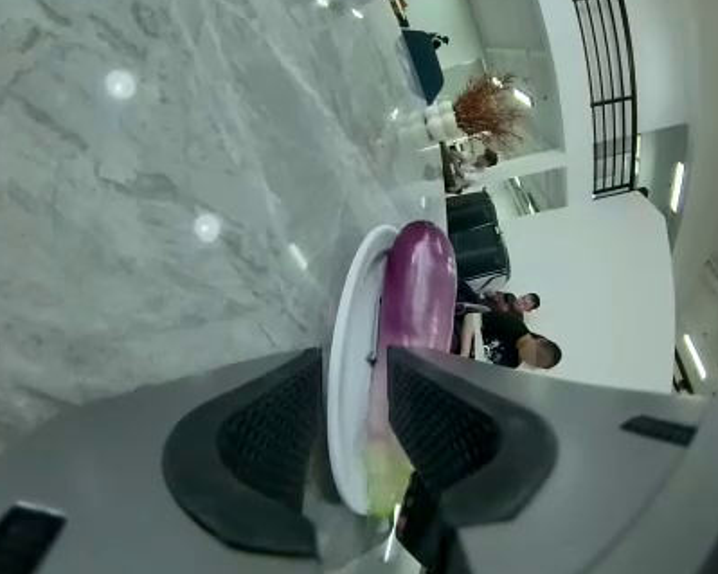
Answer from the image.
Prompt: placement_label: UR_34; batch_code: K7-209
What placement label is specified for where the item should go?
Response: UR_34

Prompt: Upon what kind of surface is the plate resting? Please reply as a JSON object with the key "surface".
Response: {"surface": "a glossy grey surface with a marble-like pattern"}

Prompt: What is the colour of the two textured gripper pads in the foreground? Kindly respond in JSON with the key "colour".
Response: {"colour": "black"}

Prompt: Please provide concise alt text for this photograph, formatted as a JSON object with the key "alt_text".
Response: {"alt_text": "A wrist-camera view of gripper jaws at an eggplant on a plate, with people seated in the background."}

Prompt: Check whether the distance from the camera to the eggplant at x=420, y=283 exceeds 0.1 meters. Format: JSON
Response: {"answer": true}

